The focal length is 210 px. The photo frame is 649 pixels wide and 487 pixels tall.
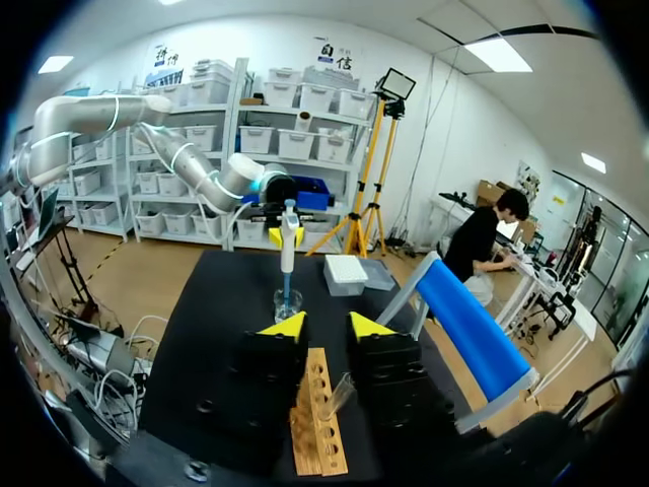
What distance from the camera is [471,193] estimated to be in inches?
105.53

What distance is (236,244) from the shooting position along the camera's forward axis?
6.637 feet

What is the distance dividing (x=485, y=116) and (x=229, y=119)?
10.790 feet

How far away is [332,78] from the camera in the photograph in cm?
179.0

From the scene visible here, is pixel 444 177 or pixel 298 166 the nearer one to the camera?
pixel 298 166

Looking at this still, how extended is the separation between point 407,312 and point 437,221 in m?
2.530

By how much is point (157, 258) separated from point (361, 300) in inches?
80.95

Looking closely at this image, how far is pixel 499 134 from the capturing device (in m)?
2.285

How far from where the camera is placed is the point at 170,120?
1599 mm

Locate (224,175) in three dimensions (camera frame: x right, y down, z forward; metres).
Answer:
(-0.279, -0.166, 0.509)

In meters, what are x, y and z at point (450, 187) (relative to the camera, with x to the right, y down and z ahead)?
(1.700, -0.695, 2.585)

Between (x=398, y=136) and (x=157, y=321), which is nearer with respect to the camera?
(x=157, y=321)

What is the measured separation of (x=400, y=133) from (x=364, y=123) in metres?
0.789

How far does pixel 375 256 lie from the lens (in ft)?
7.989

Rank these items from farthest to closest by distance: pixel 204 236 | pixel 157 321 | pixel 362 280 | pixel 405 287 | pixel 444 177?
pixel 444 177 → pixel 204 236 → pixel 157 321 → pixel 362 280 → pixel 405 287

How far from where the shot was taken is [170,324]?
387 millimetres

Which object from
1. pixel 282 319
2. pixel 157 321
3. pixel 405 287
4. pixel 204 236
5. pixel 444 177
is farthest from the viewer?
pixel 444 177

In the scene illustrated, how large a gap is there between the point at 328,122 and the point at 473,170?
2.246 meters

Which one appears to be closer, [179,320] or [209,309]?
[179,320]

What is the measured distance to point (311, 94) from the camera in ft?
4.814

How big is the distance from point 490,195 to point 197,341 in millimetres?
3395

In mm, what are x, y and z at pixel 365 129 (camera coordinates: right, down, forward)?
(353, -1035, 1857)

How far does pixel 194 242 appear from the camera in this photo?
1.972 meters
